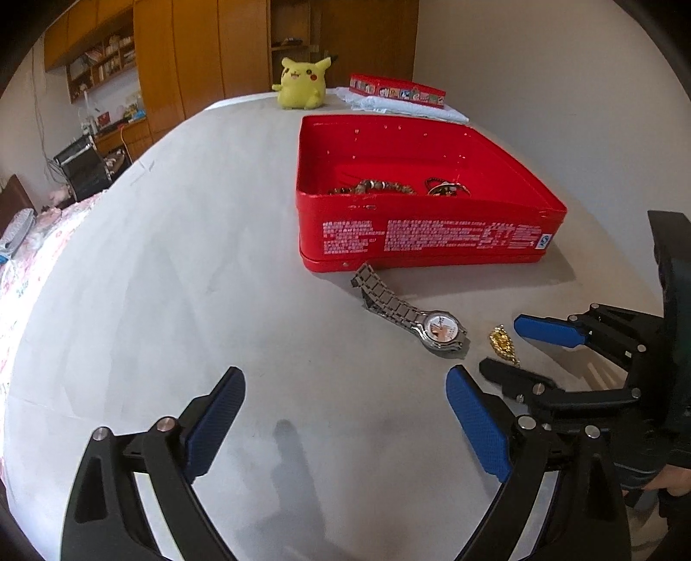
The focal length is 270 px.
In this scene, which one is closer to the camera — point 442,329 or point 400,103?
point 442,329

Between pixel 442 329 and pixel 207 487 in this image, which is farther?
pixel 442 329

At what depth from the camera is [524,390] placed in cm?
11.7

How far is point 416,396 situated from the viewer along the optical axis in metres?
0.15

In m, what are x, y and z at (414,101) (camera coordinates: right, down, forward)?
(0.203, -0.566, 0.611)

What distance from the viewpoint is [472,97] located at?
49.51 inches

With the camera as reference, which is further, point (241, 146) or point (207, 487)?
point (241, 146)

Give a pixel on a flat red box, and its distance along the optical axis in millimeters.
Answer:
[397, 90], 578 millimeters

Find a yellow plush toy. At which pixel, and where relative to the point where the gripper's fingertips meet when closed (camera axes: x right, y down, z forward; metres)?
[302, 83], offset (-0.109, -0.562, 0.376)

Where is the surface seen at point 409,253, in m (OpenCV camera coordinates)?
(0.049, -0.031, 0.200)

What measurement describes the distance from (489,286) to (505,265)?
42mm

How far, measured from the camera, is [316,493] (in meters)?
0.11

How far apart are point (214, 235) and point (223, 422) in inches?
7.77

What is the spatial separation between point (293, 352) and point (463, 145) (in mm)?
382

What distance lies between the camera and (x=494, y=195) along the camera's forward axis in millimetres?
302

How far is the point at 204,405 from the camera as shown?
0.08 m

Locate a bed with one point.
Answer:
(45, 250)

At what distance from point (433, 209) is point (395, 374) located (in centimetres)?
11.2

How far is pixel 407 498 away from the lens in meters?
0.11

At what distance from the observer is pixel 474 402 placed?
3.20 inches
